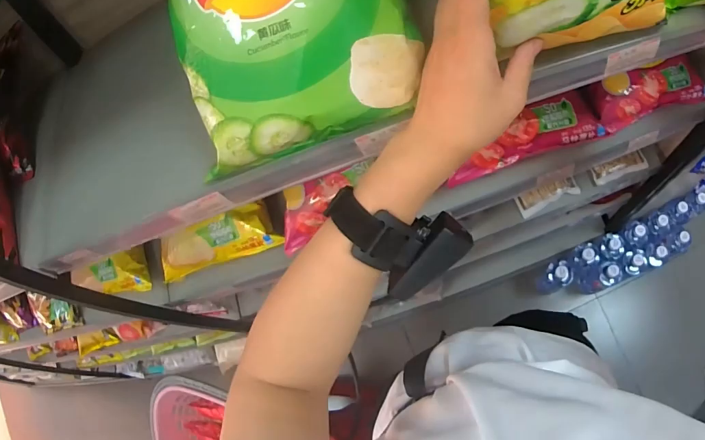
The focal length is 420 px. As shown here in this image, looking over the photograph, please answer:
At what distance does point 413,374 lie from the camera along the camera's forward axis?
41.6 cm

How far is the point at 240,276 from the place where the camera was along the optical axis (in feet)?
2.02

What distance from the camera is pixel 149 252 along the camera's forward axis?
0.65 metres

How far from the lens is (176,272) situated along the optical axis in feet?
1.94

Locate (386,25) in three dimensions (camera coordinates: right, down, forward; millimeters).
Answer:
(17, -122, 247)

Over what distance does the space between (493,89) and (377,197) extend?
9.6cm

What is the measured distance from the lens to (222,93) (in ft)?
0.91

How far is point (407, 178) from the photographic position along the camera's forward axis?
254 millimetres

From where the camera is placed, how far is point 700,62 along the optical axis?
1.397 ft

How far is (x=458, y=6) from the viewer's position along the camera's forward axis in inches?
8.46

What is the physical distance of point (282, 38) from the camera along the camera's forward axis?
242mm

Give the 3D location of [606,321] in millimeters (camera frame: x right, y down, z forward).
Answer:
(783, 362, 1160)

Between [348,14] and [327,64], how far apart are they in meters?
0.04

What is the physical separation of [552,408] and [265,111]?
0.27 metres

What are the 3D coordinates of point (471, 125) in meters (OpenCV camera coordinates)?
(0.069, -0.055, 0.236)

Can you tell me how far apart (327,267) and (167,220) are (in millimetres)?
174
